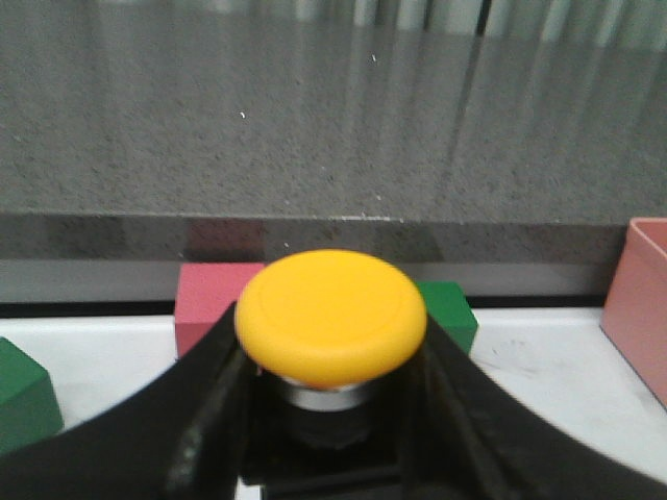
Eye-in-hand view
Would the pink bin seen at (x=636, y=307) have to move rightward in the picture to reach its centre? Answer: no
If you stood in front of the camera looking at it, would the pink bin seen at (x=636, y=307) be on your right? Answer: no
